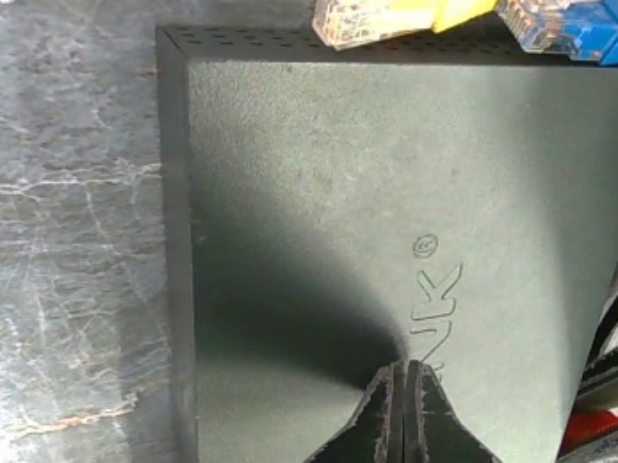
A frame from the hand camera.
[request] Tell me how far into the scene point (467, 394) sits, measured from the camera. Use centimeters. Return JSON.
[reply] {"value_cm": 16.3}
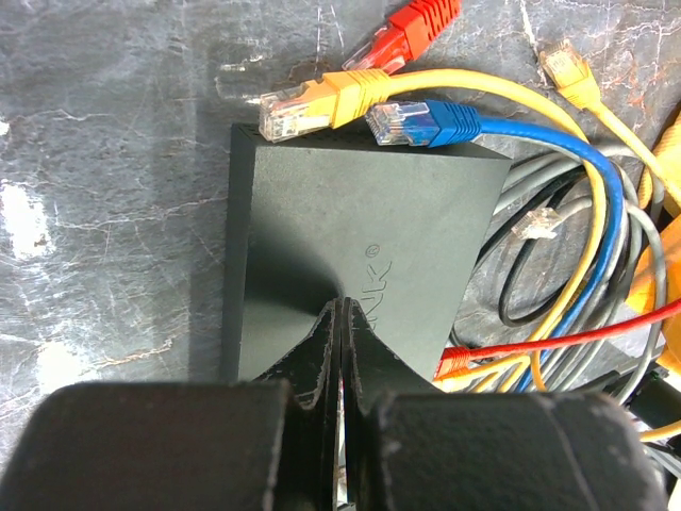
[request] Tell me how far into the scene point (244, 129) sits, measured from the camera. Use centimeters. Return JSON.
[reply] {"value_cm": 12.2}
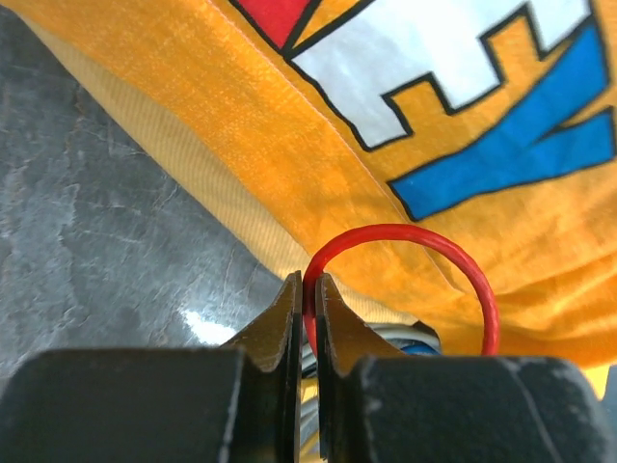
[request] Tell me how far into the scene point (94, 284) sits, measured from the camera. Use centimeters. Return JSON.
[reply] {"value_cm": 18.6}
